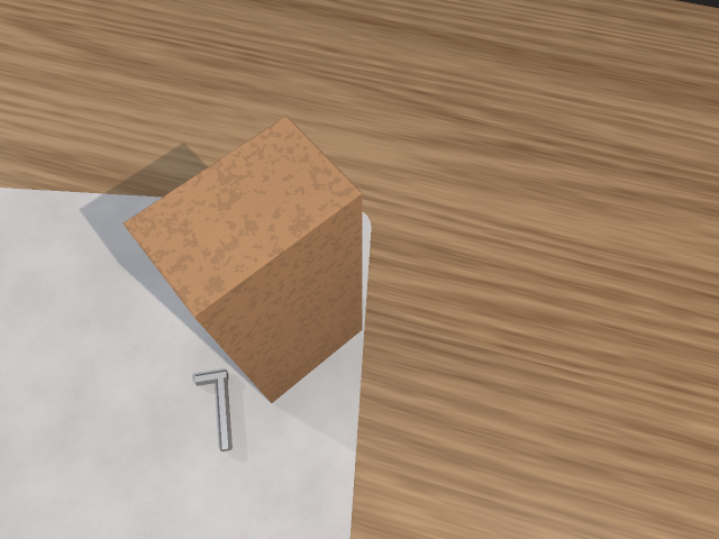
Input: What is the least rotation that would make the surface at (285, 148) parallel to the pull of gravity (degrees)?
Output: 90 degrees.
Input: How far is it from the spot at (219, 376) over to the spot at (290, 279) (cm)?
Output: 16.7 centimetres.
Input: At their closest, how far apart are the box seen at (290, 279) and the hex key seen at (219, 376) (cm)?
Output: 0.9 centimetres.
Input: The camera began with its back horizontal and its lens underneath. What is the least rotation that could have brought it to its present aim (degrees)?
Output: 23 degrees.
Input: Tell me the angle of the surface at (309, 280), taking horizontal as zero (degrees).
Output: 90 degrees.
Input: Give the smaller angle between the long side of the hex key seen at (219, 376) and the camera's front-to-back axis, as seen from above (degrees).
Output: 9 degrees.
